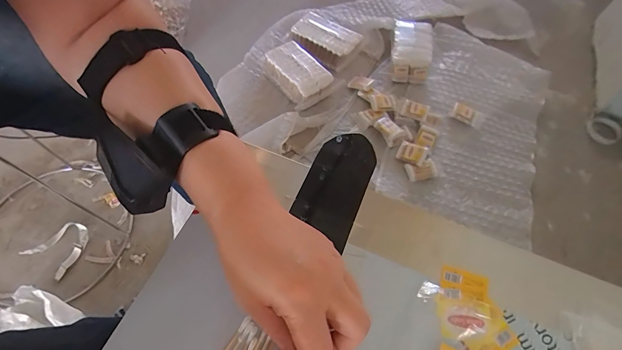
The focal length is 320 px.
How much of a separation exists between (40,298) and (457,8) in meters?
1.49

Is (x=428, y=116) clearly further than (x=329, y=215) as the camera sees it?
Yes

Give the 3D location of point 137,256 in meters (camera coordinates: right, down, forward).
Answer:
(-0.397, 0.186, 0.725)

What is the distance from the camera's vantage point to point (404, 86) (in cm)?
99.6

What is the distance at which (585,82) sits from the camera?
101.8 centimetres

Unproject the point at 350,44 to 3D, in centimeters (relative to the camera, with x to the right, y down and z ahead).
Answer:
(12.2, -39.8, 97.0)

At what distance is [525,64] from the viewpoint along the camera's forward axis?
1006 mm

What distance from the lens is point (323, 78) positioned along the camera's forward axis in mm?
893

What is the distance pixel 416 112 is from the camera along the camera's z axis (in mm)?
907

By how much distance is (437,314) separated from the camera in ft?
0.85

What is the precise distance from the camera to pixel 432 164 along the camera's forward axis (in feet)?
2.75

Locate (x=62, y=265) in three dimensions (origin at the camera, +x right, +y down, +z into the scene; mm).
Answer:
(-550, 200, 702)

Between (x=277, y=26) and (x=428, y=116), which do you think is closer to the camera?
(x=428, y=116)

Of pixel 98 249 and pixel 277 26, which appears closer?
pixel 98 249

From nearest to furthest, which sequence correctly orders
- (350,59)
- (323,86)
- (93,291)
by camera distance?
(93,291), (323,86), (350,59)

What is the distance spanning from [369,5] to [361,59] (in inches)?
9.94

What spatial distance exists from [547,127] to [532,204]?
0.28 meters

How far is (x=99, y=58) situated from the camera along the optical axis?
0.25m

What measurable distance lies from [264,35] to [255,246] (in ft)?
3.34

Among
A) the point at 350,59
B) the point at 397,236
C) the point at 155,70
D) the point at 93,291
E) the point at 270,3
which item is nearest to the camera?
the point at 155,70

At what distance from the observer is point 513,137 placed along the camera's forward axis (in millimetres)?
903

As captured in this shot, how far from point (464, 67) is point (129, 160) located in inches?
41.24

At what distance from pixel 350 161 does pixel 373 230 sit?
79mm
